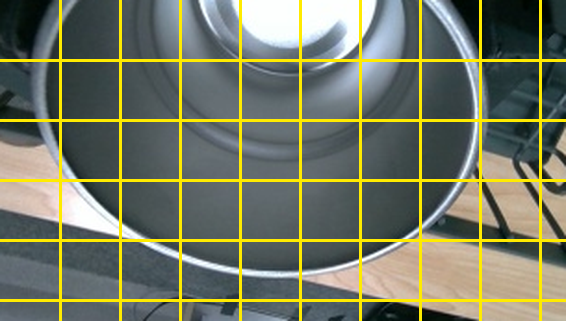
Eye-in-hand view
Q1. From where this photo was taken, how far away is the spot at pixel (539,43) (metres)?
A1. approximately 0.060 m

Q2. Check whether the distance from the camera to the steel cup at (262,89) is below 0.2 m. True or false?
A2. true

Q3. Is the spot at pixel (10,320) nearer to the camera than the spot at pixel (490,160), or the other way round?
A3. the spot at pixel (490,160)

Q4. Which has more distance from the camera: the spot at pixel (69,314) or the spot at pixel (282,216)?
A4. the spot at pixel (69,314)

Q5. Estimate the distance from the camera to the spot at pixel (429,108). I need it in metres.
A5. approximately 0.081 m

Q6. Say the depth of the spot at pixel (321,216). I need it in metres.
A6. approximately 0.091 m

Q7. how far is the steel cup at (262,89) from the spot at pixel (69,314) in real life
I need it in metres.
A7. approximately 1.705 m

